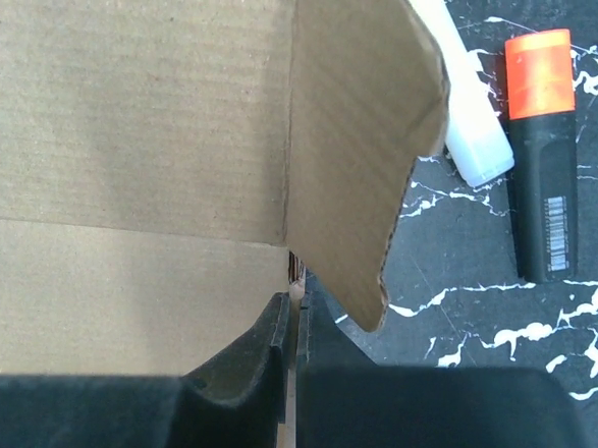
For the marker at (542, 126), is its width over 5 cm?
No.
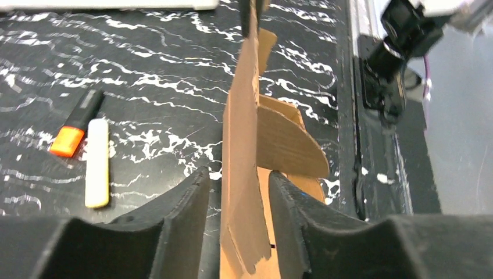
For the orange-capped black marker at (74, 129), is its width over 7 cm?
No.
